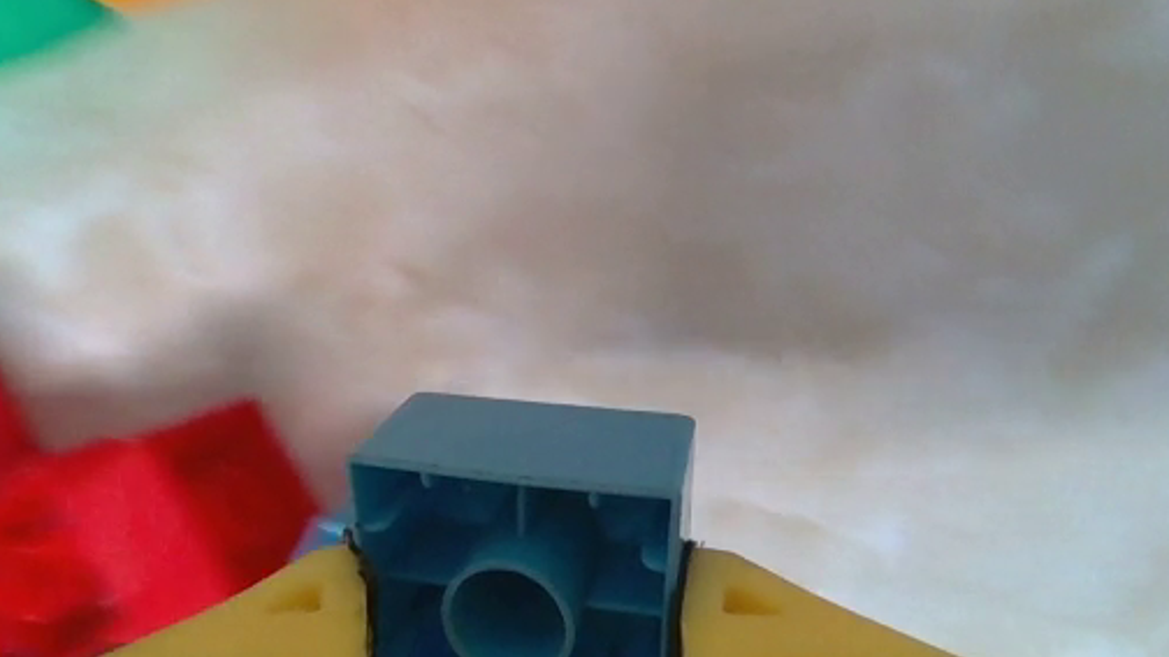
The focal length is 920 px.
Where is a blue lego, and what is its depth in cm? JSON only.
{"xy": [518, 525], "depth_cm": 8.5}
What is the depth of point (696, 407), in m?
0.145
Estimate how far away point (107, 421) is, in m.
0.171
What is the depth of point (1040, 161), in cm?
13.1
